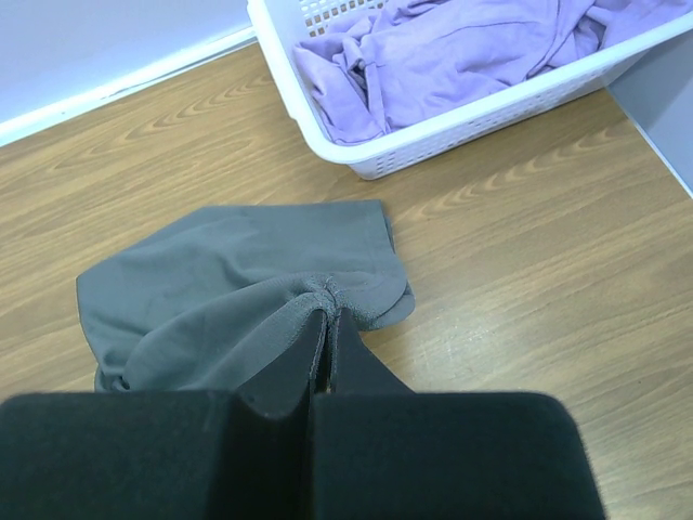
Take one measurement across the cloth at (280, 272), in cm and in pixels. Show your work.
True size ≈ 30.3 cm
Edge pixels: (92, 350), (389, 228)
Size in pixels = sqrt((389 - 92)^2 + (350 - 228)^2) = 321 px
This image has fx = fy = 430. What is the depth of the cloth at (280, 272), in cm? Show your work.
Distance from the camera = focal length * true size / size in pixels = 430 * 30.3 / 321 = 40.6 cm
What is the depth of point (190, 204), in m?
0.451
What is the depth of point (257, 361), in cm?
35.4
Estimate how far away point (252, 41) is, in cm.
52.1
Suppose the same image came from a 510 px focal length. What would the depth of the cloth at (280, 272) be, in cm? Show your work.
Distance from the camera = focal length * true size / size in pixels = 510 * 30.3 / 321 = 48.1 cm
